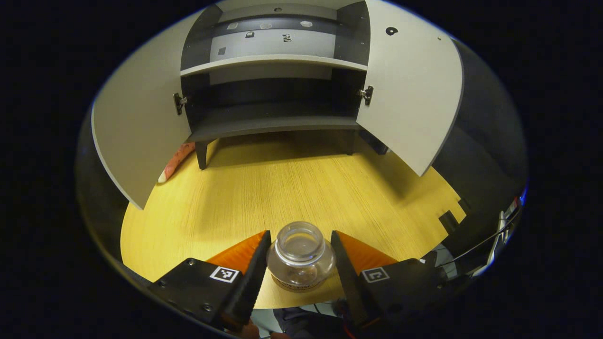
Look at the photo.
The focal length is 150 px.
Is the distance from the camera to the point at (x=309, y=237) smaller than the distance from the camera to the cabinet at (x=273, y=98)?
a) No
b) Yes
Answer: b
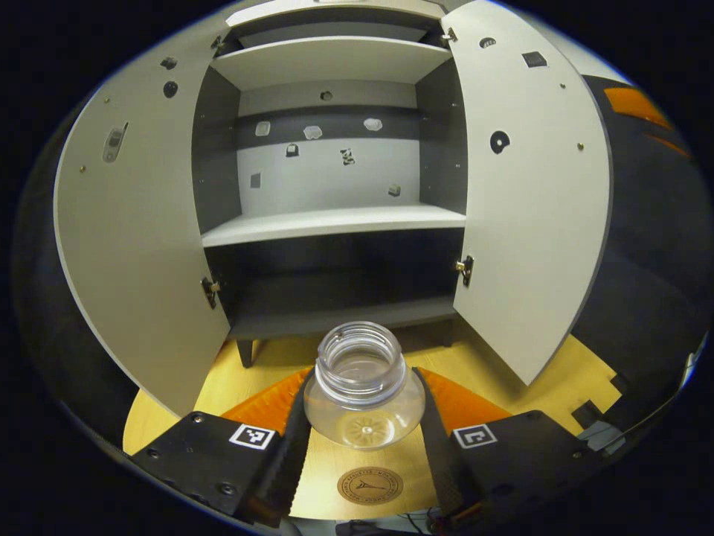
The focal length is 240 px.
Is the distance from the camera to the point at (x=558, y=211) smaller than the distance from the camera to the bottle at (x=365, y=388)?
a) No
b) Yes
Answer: a
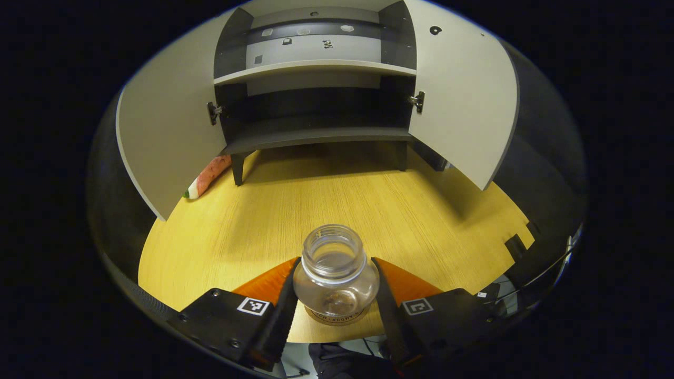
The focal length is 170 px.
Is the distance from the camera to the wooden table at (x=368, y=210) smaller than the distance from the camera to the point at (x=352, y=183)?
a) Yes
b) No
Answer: a
